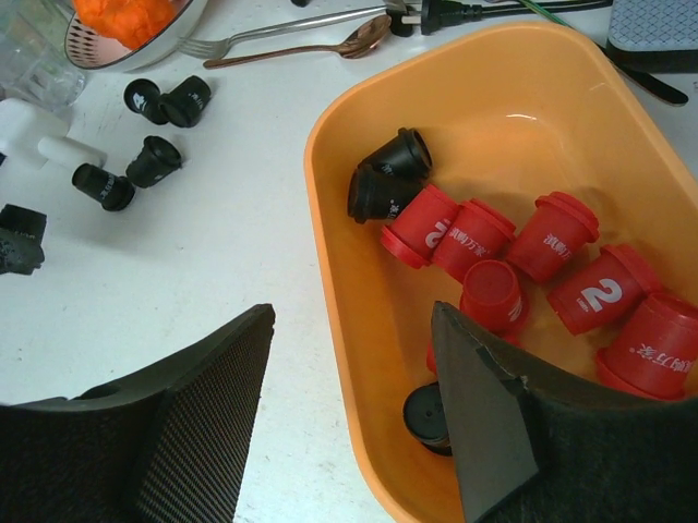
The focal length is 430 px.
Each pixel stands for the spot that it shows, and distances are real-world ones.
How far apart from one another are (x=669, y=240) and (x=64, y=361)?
0.423 metres

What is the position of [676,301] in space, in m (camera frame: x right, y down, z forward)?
(0.141, 0.016, 0.184)

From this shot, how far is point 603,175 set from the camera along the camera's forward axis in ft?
0.769

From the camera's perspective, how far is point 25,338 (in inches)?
14.94

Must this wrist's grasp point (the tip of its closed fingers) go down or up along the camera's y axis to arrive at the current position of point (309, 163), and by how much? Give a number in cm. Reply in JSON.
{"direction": "up", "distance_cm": 7.6}

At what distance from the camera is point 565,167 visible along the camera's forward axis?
0.258 metres

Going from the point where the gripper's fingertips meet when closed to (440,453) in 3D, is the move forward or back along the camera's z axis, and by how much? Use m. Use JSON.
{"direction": "forward", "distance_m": 0.069}

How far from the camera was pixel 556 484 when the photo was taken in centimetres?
6.3

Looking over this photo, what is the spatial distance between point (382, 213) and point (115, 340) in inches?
9.47

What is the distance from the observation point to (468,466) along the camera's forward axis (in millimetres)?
104

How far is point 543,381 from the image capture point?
0.261 feet

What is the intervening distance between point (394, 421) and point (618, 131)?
0.592ft

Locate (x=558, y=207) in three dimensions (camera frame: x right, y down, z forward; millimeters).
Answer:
(107, -29, 221)

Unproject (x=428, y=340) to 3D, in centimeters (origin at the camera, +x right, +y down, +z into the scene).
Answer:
(4.4, 4.5, 25.0)

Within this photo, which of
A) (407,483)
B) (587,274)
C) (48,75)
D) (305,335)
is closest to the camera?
(407,483)

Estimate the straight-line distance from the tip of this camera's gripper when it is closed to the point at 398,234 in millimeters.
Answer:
112

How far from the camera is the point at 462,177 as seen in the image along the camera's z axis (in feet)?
0.923

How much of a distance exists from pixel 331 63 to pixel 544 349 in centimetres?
29.1

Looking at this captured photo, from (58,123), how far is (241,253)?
330mm

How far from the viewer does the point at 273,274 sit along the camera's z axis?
1.014 feet

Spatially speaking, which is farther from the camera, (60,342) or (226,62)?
(226,62)

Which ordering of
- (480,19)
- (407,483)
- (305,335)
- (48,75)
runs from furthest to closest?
(48,75), (480,19), (305,335), (407,483)

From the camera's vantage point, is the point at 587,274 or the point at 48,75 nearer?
the point at 587,274

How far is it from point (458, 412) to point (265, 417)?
0.604 feet

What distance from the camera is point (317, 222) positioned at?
0.757ft

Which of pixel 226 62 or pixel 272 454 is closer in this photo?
pixel 272 454

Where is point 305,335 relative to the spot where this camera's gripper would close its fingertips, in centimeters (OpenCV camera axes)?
(-2.5, 2.8, 13.2)
